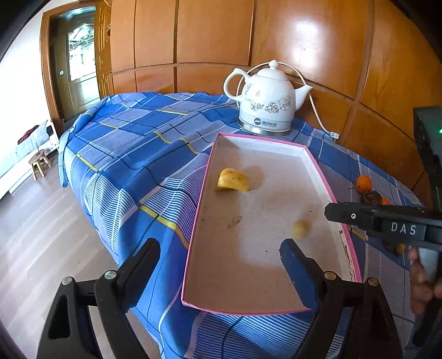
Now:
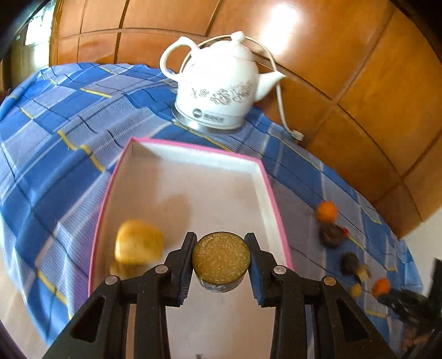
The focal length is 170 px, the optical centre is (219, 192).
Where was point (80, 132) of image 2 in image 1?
[172, 133]
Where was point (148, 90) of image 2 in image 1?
[216, 110]
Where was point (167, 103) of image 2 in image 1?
[232, 118]
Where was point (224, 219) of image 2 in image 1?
[286, 178]
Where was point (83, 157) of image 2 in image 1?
[182, 144]
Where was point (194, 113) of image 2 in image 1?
[255, 121]
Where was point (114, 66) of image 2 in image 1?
[177, 95]
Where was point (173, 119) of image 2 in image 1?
[240, 128]
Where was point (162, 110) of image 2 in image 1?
[230, 122]
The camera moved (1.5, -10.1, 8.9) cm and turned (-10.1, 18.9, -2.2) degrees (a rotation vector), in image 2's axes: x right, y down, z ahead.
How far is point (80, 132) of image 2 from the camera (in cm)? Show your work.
In image 1: (172, 133)
Lens distortion: too large to triangulate
Estimated depth ≈ 19.1 cm
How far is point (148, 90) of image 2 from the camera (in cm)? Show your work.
In image 1: (216, 110)
Lens distortion: too large to triangulate
Estimated depth ≈ 30.5 cm
